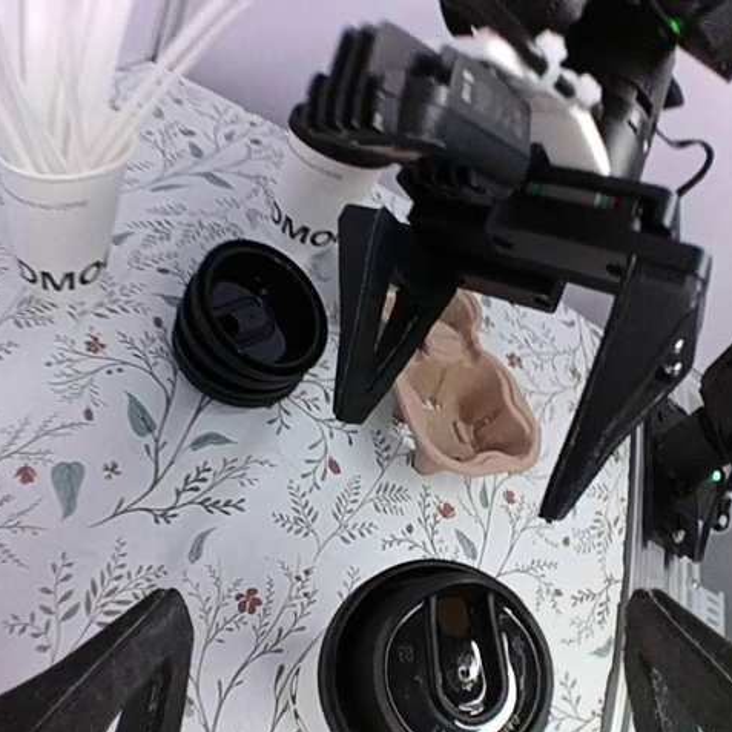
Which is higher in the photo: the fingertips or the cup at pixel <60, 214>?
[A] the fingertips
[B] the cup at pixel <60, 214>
B
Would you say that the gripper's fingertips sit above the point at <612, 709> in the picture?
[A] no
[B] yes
B
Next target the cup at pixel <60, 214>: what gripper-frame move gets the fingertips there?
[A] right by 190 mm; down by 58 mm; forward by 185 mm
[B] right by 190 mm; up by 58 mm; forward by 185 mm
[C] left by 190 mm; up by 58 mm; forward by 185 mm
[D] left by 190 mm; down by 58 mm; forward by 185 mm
C
